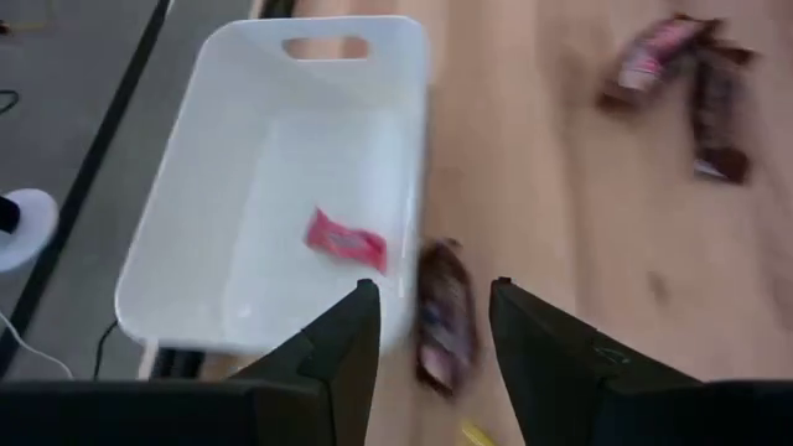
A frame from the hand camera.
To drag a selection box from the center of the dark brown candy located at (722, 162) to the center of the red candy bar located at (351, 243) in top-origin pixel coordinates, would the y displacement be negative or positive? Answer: Positive.
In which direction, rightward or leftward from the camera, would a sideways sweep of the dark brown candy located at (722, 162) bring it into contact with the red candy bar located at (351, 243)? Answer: Leftward.
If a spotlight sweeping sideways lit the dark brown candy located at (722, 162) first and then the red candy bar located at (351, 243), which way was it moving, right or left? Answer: Left.
